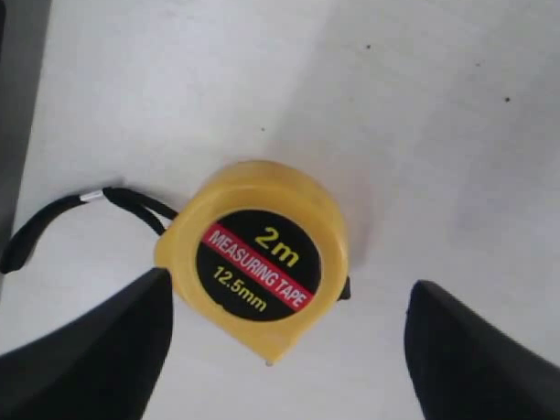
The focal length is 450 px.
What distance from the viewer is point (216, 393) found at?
7.78 inches

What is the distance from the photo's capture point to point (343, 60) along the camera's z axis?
0.135 meters

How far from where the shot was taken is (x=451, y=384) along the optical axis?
0.094 metres

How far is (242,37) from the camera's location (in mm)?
135

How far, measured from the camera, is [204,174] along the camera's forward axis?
0.508ft

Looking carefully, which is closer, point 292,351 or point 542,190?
point 542,190

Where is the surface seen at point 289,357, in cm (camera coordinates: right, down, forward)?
(0.4, 5.9, 18.5)

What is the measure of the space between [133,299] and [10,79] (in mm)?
96

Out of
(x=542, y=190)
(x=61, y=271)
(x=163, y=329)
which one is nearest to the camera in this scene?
(x=163, y=329)

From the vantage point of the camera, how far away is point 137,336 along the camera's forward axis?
3.80 inches

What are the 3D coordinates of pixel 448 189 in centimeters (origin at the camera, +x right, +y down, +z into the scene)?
(5.5, -0.7, 14.8)

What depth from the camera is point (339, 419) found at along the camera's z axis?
7.73 inches

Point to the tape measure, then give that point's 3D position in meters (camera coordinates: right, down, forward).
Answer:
[258, 258], at (-0.007, 0.015, 0.144)

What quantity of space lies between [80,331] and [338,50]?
10.2 centimetres

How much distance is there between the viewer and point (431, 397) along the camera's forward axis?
0.104m

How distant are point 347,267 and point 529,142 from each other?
6.8 centimetres

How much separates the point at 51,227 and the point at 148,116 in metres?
0.060
